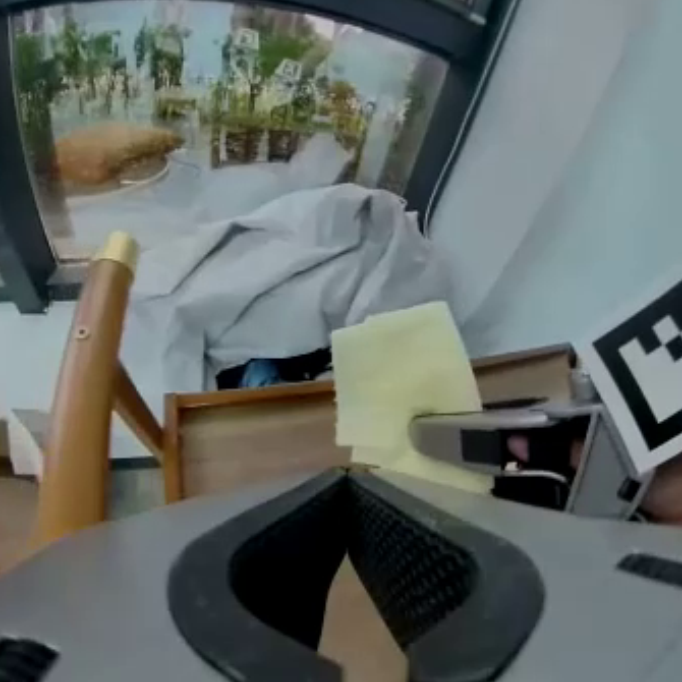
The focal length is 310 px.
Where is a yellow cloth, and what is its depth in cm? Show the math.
Position in the image: (402, 367)
Endpoints: (339, 413), (478, 394)
Apparent size = sqrt((478 - 339)^2 + (413 - 394)^2) = 140 px
Physical size: about 9.8 cm
Depth = focal length * physical size / apparent size = 310 * 9.8 / 140 = 21.7 cm
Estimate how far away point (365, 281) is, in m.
0.508
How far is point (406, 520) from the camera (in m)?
0.072
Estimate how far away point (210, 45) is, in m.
0.507
